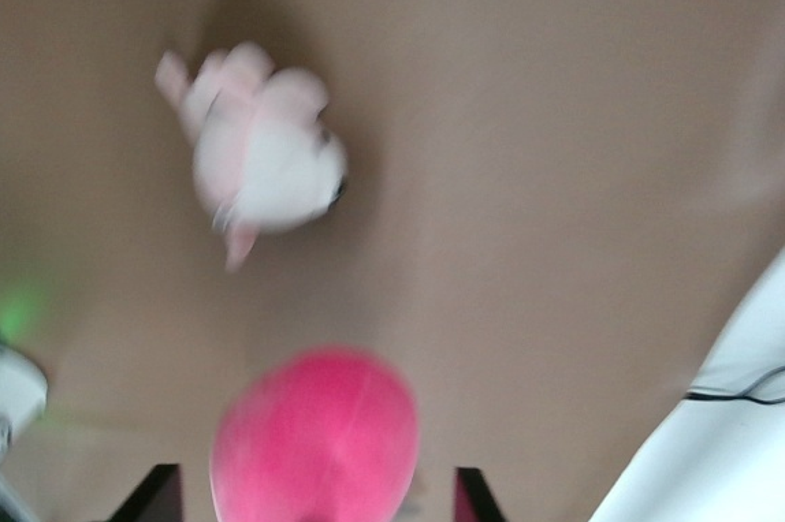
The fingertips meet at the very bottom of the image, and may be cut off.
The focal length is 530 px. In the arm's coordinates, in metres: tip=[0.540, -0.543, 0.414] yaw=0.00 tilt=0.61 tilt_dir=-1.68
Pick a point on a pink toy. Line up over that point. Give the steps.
Pink toy: pixel (270, 167)
Spot straight below the gripper: (368, 88)
Offset right in the image ~ -0.076 m
Offset up in the image ~ -0.032 m
Image right, in the arm's axes = (cos(yaw), sin(yaw)) = (cos(0.00), sin(0.00)) = (1.000, 0.000)
Image up, in the arm's axes = (-sin(yaw), cos(yaw)) = (0.000, 1.000)
Move = offset right * image right + offset up * image up = -0.076 * (1.000, 0.000) + (-0.032) * (0.000, 1.000) = (-0.076, -0.032) m
Goal = tip + move = (0.540, -0.543) + (-0.076, -0.032) = (0.464, -0.575) m
Length of the move = sqrt((-0.076)**2 + (-0.032)**2) = 0.082 m
Lined up already (within 0.02 m)? 0.082 >= 0.02, so no
